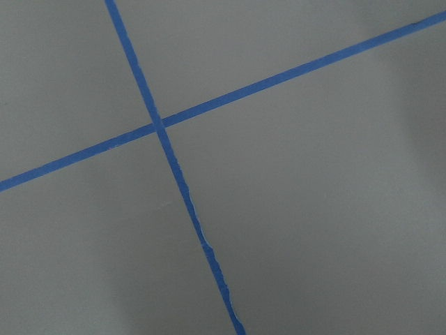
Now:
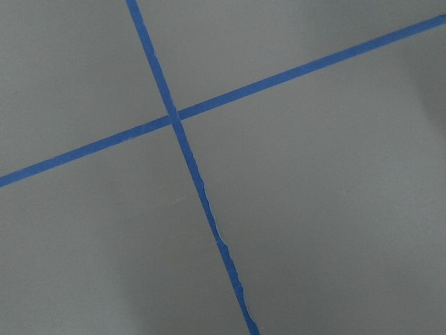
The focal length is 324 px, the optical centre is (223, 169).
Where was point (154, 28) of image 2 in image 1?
[137, 39]
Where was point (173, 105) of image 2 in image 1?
[157, 113]
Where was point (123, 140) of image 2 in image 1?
[109, 148]
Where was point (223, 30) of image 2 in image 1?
[204, 40]
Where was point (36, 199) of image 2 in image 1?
[26, 206]
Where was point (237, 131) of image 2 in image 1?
[220, 137]
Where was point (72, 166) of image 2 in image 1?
[60, 174]
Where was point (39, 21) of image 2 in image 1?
[26, 35]
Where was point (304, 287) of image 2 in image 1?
[289, 288]
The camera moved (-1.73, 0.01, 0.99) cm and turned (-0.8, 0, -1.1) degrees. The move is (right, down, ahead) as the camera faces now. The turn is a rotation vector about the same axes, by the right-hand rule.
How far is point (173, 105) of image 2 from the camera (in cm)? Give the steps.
In image 1: (157, 113)
Lens distortion: small
With the camera's turn undone = (157, 113) rotated by (0.8, 0, 1.1) degrees = (158, 107)
Shift in x = 158 - 173 = -15 px
Pixels from centre = 158 - 223 = -65 px
Depth = (focal length × move right - pixels from centre × move ahead) / shift = (324 × (-1.73) - (-65) × 0.99) / (-15) = (-560.52 - (-64.35)) / (-15) = -496.17 / (-15) = 33.1 cm
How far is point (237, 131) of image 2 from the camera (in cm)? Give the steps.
In image 1: (220, 137)
Lens distortion: small
With the camera's turn undone = (220, 137) rotated by (0.8, 0, 1.1) degrees = (221, 132)
Shift in x = 221 - 237 = -16 px
Pixels from centre = 221 - 223 = -2 px
Depth = (focal length × move right - pixels from centre × move ahead) / shift = (324 × (-1.73) - (-2) × 0.99) / (-16) = (-560.52 - (-1.98)) / (-16) = -558.54 / (-16) = 34.9 cm
